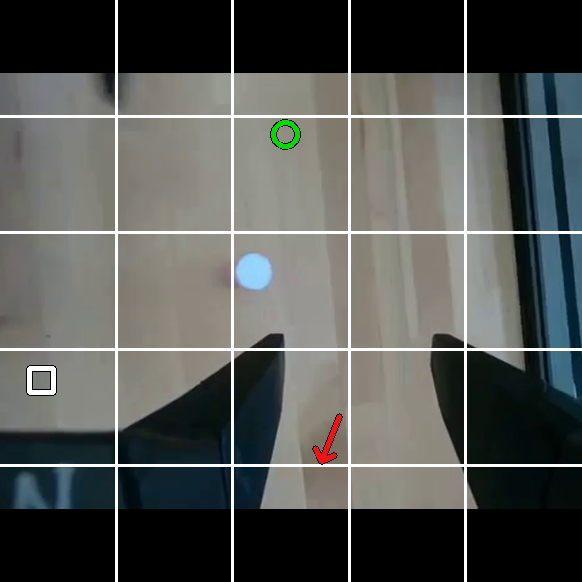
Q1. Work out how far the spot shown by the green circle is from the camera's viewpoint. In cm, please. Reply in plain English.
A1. Somewhere near 36.1cm.

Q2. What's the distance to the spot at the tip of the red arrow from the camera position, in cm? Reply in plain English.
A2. The camera is 36.6cm from the spot at the tip of the red arrow.

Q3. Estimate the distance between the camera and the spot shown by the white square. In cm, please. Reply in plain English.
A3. About 30.0cm.

